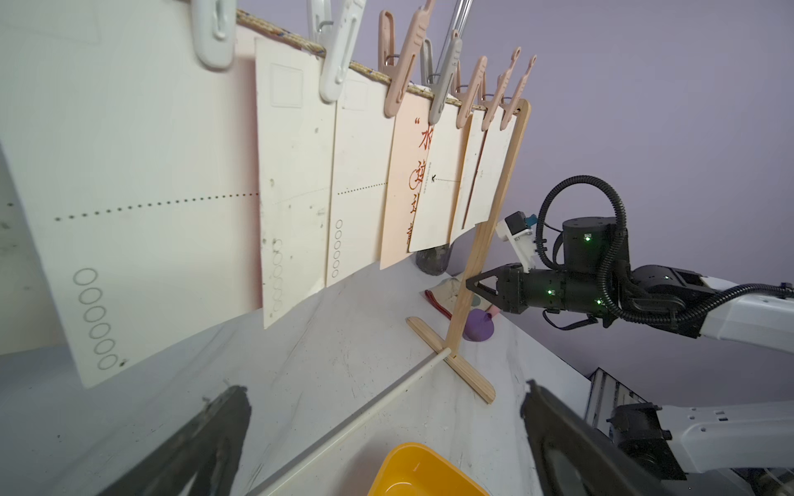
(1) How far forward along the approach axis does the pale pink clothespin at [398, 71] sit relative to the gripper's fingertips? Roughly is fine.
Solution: The pale pink clothespin at [398, 71]: 6 in.
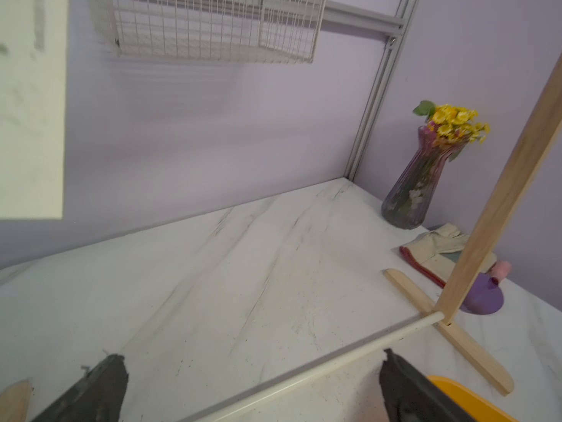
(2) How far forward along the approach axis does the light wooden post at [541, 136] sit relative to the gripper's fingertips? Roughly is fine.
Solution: The light wooden post at [541, 136]: 9 in.
